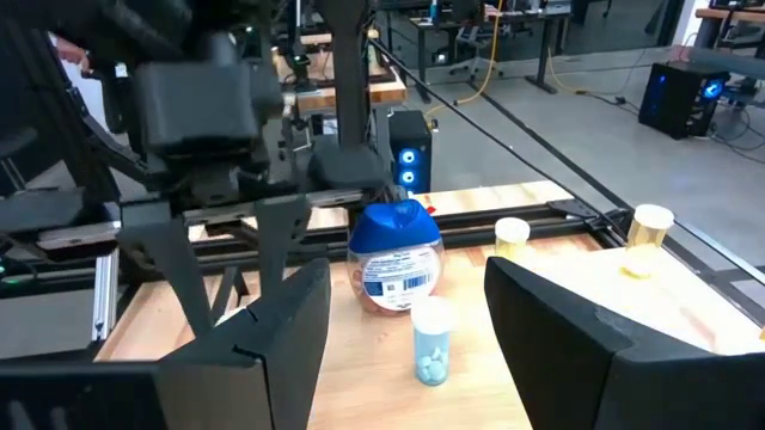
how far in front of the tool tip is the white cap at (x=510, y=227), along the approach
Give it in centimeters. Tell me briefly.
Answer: Estimated 19.1 centimeters.
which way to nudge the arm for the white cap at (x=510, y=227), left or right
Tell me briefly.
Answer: Hmm, right.
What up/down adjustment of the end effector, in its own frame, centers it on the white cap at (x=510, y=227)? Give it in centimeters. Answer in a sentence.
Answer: You'd move 6.6 centimeters down.
